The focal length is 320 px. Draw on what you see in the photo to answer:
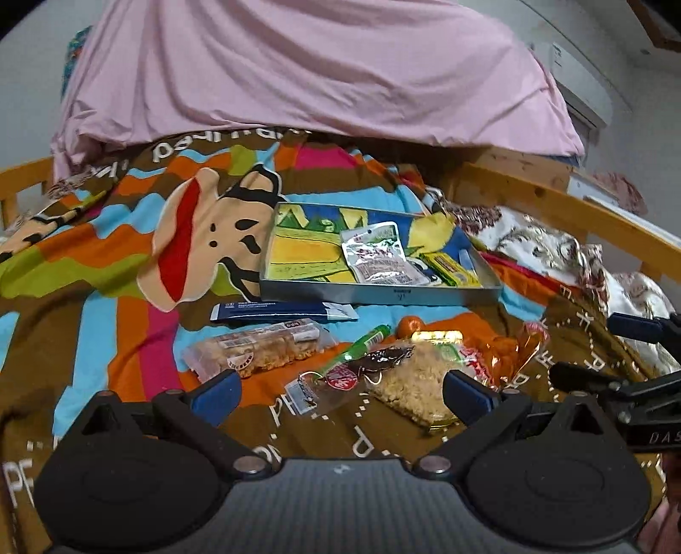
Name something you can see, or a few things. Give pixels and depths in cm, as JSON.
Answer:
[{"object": "pink sheet", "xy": [324, 68], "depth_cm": 65.2}, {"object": "rice cracker slab", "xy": [415, 390], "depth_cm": 26.1}, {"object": "metal tray", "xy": [375, 294], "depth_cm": 41.4}, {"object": "silver snack pouch", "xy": [377, 253], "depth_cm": 50.7}, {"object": "floral white cloth", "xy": [553, 251], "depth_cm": 50.6}, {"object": "dark blue bar", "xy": [281, 311], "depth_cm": 37.1}]

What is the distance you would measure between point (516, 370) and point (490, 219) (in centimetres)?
43.1

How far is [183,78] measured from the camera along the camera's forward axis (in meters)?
0.614

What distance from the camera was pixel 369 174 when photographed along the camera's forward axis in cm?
67.9

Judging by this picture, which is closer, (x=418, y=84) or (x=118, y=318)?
(x=118, y=318)

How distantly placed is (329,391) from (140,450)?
0.671 ft

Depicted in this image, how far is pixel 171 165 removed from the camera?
1.666 ft

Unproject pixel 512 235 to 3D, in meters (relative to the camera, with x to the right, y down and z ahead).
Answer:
(0.333, -0.119, 0.549)

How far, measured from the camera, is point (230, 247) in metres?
0.473

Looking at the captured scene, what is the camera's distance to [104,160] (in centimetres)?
56.5

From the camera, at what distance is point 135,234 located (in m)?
0.382

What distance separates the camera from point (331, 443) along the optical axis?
0.207 m

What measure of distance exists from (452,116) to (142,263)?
2.635 ft

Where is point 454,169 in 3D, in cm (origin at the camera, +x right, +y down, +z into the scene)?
(33.4, -37.8, 85.2)

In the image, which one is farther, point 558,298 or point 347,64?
point 347,64

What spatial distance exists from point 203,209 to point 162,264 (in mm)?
144

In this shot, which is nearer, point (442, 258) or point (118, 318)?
point (118, 318)

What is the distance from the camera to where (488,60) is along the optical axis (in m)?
0.640
